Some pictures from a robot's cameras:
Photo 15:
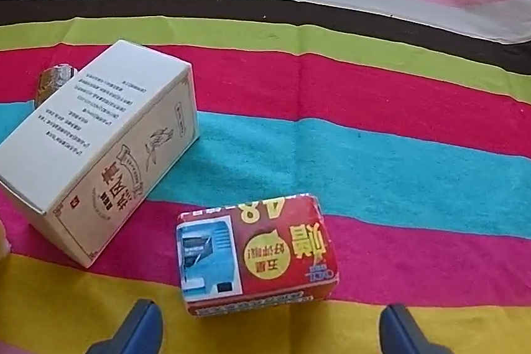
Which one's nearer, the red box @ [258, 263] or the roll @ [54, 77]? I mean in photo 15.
the red box
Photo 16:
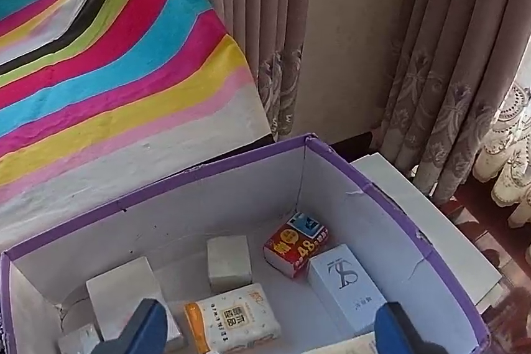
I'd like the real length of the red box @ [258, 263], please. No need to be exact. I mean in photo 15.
Around 2 inches long.
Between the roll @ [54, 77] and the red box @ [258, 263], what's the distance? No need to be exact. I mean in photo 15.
My estimate is 7 inches.
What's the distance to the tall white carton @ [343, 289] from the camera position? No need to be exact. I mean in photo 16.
13 inches, roughly.
